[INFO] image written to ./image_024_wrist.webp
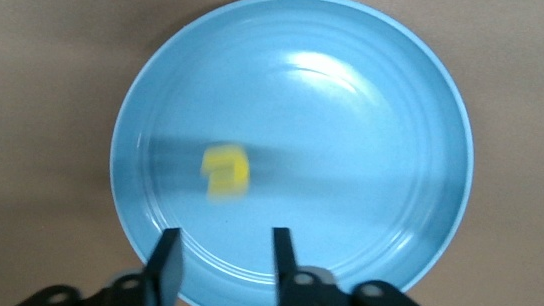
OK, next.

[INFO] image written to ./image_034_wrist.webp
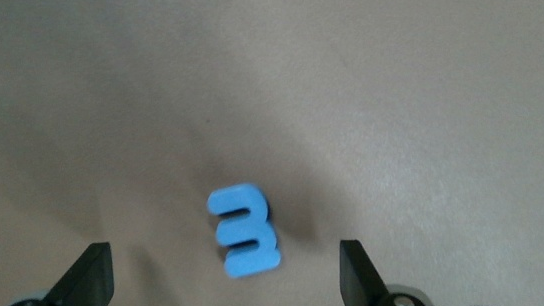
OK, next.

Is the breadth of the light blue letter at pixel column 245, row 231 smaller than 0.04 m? yes
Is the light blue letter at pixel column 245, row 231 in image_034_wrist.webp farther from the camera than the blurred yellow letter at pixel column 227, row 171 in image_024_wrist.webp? no
